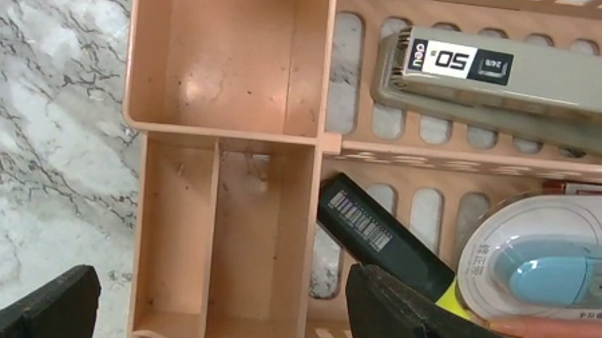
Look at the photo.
[request] If I wanted my jaws lined up with the correction tape at x=571, y=274, how far would I slide sideways in m? No need to be exact. Tell me briefly.
[reply] Probably 0.15 meters right.
[request] Looking down the gripper's axis, how far ahead of the tips is the correction tape at x=571, y=274 in m? No need to be exact. Tell me briefly.
[reply] Roughly 0.04 meters ahead of the tips.
[request] Could you tell me how far to the left or right the stapler at x=511, y=87 is from the fingers in m? No need to be exact. Tell me briefly.
[reply] Roughly 0.12 meters right.
[request] The marker at x=384, y=237: nearer than 0.08 meters to the end effector's fingertips? (Y/N)
[reply] N
[request] How far away is the orange organiser at x=230, y=34 from the hand's fingertips in m? No need to be exact. Tell me briefly.
[reply] Approximately 0.14 meters.
[request] Along the approach direction, how far must the gripper still advance to reach the stapler at x=511, y=87 in m? No need to be exact. Tell me briefly.
[reply] Close to 0.09 meters.
